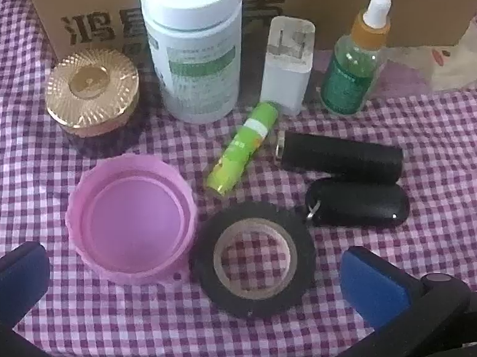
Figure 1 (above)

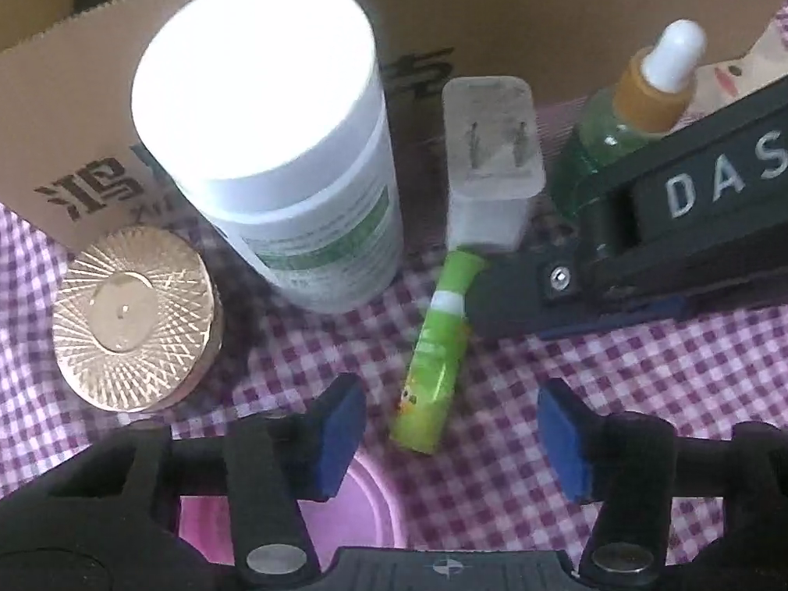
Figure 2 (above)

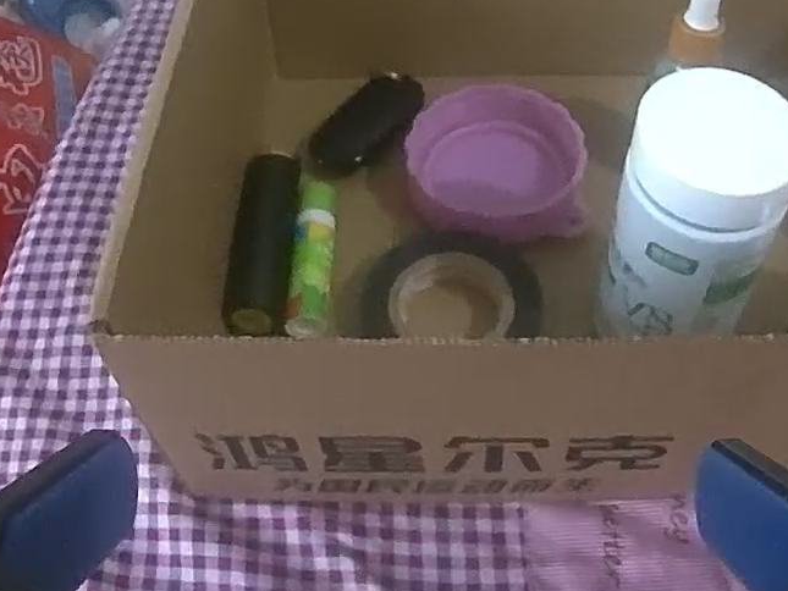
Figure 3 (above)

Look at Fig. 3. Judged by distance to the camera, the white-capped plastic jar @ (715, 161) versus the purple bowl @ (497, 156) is closer.
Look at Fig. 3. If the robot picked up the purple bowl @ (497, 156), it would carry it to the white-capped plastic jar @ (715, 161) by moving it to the right in the frame.
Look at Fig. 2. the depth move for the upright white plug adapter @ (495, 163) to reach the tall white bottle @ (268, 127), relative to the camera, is closer
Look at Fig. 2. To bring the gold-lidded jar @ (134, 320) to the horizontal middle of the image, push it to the right.
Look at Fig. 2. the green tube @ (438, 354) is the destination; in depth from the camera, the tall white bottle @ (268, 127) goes farther
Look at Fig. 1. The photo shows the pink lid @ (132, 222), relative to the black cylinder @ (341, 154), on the left.
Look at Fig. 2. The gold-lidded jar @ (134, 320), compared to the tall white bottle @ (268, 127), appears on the left side in the image.
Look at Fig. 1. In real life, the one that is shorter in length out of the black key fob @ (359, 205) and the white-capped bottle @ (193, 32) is the black key fob.
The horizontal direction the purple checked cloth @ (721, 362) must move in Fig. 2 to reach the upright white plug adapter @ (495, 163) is left.
